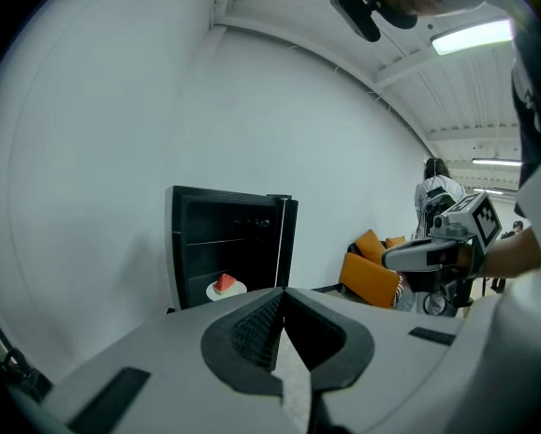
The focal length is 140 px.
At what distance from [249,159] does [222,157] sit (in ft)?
0.673

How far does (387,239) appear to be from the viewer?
5.296 feet

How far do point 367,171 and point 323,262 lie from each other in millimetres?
1199

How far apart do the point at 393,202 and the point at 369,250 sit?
3.245 feet

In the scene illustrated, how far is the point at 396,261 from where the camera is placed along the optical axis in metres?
0.153

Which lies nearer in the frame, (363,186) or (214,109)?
(214,109)

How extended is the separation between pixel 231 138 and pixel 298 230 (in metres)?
0.944

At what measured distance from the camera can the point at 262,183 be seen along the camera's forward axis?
109.8 cm

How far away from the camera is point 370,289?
1.147 metres

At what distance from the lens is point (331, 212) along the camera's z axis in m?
1.336

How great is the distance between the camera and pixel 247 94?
94.0 centimetres

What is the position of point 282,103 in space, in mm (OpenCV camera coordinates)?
(87, -992, 1030)

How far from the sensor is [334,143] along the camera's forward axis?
1.234 m

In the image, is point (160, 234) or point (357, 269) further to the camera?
point (357, 269)

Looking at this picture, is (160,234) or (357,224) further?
(357,224)

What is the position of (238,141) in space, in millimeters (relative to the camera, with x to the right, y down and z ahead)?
(-253, -578, 993)

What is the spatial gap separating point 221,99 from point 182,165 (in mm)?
597

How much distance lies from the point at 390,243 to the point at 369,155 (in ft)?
4.056

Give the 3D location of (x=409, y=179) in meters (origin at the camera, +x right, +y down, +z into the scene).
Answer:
(2.436, -0.660, 1.782)

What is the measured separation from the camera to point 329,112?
3.834 feet

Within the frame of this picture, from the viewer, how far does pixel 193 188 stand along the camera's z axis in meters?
0.320
